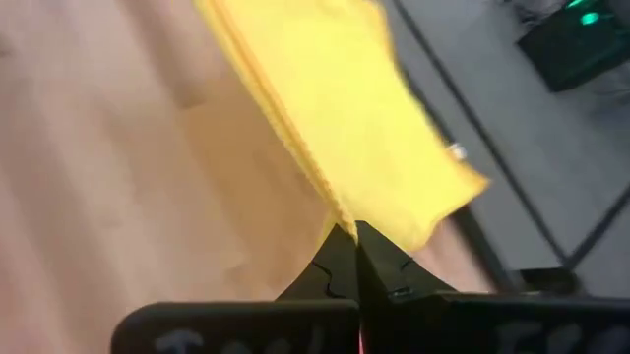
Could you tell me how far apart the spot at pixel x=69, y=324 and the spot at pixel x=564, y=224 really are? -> 2.25m
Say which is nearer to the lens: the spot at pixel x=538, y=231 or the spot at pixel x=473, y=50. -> the spot at pixel x=538, y=231
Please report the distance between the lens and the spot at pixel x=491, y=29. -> 2.22m
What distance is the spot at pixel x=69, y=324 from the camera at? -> 0.21m
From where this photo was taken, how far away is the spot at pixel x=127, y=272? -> 0.23m
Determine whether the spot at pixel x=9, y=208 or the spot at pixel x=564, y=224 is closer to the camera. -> the spot at pixel x=9, y=208
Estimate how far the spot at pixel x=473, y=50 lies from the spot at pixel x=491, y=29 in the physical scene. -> 0.35m
